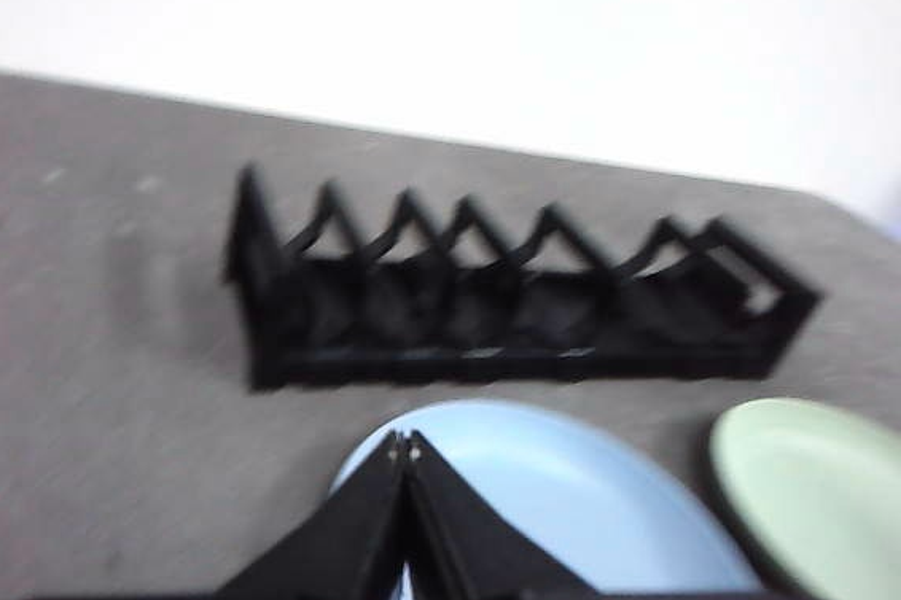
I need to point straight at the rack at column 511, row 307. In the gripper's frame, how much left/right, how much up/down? To center the rack at column 511, row 307 on the tool axis, the gripper moves 0.066 m to the right and 0.080 m down.
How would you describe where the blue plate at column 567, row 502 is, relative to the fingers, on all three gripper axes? 0.086 m to the right, 0.156 m down and 0.206 m forward to reach the blue plate at column 567, row 502.
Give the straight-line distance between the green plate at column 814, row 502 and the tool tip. 0.402 m.
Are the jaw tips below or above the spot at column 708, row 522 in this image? In the image, the jaw tips are above the spot at column 708, row 522.
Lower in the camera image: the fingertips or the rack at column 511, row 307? In the camera image, the fingertips appear lower than the rack at column 511, row 307.
